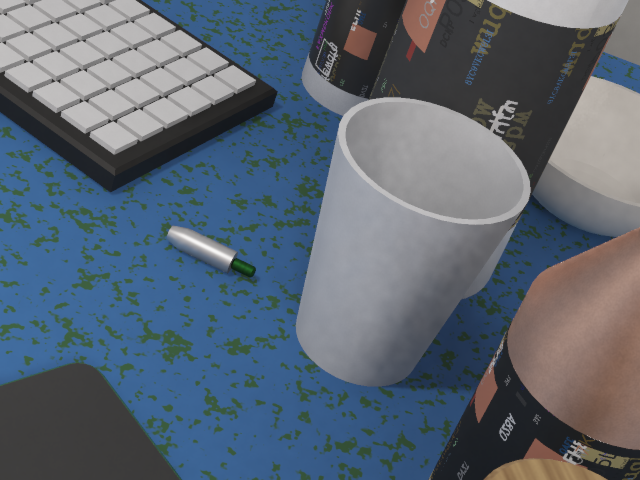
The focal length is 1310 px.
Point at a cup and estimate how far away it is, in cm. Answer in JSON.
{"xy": [395, 246], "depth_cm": 50.4}
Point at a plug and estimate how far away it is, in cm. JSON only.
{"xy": [208, 251], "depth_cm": 58.7}
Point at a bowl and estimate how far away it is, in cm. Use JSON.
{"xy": [598, 162], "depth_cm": 75.1}
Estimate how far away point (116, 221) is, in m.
0.60
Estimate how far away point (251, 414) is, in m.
0.53
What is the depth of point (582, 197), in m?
0.66
